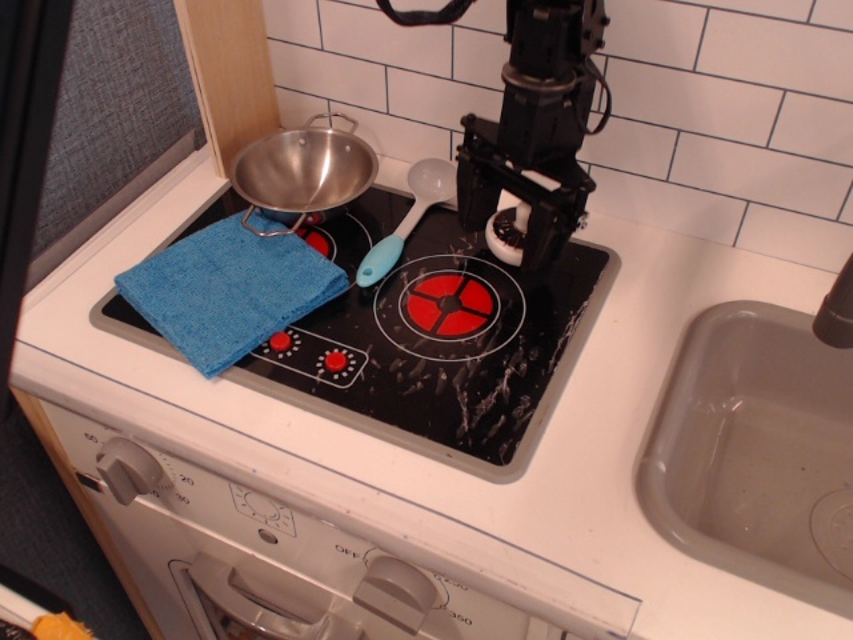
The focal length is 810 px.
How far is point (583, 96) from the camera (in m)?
0.452
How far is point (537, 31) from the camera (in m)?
0.417
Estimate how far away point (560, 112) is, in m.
0.446
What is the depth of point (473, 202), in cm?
50.3
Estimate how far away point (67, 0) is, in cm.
16.1
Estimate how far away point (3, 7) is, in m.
0.149
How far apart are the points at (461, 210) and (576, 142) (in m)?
0.082
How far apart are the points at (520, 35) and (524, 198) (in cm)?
9.2
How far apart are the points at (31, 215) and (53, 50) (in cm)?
3.4
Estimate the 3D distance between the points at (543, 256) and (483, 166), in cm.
6.7
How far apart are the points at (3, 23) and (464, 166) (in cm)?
35.6
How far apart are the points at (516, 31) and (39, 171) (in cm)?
30.9
